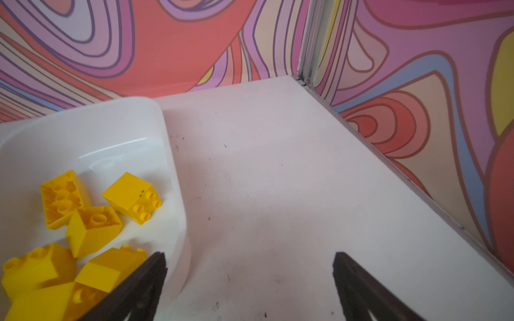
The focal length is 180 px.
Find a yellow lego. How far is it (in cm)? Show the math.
Position in the image: (131, 195)
Endpoints: (116, 182), (152, 212)
Size in the image = sqrt((152 - 116)^2 + (212 - 182)^2) = 47 px
Actual size ≈ 4.8 cm
Distance from the camera = focal length * actual size / size in the image = 180 * 4.8 / 47 = 18.4 cm
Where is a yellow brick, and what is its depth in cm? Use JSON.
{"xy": [95, 224], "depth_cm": 17.4}
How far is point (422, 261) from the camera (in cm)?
17.2
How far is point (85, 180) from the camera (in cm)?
23.2
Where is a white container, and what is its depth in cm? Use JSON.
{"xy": [104, 139], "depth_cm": 25.8}
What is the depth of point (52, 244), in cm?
15.7
